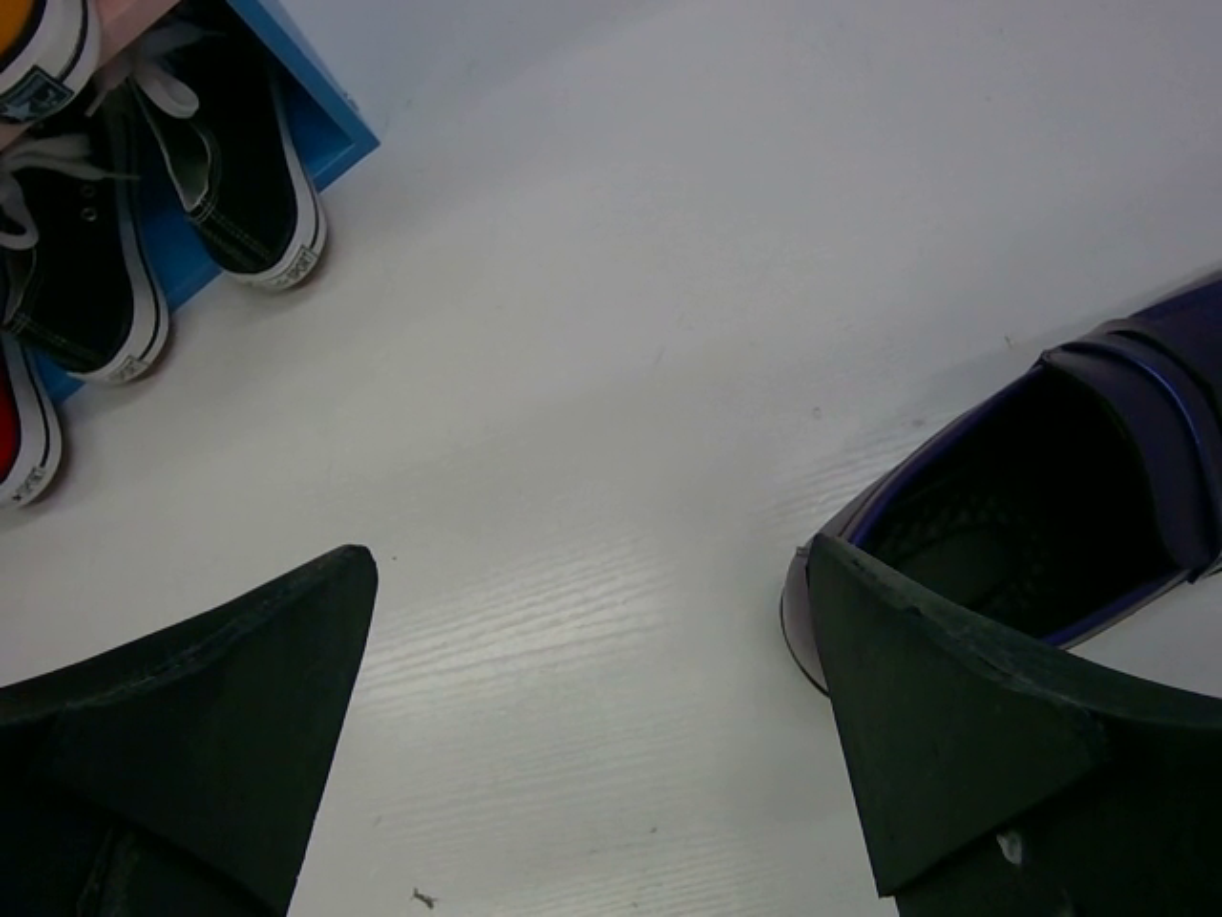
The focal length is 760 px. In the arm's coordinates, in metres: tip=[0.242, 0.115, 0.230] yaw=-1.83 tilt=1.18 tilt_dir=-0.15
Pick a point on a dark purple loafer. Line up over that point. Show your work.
Dark purple loafer: pixel (1062, 505)
Where the gripper would land: (726, 633)
Error right in the image: about 0.139 m
Error up in the image: about 0.043 m
Image right, in the arm's axes = (cos(yaw), sin(yaw)) = (cos(-1.83), sin(-1.83)) = (-0.256, -0.967)
Image up, in the arm's axes = (-sin(yaw), cos(yaw)) = (0.967, -0.256)
Move = error right * image right + error up * image up = 0.139 * (-0.256, -0.967) + 0.043 * (0.967, -0.256) = (0.006, -0.145) m
Goal = tip + move = (0.242, 0.115) + (0.006, -0.145) = (0.248, -0.030) m
Distance to move = sqrt(0.006^2 + (-0.145)^2) = 0.145 m
Lined up before the move (within 0.02 m)? 0.145 >= 0.02, so no
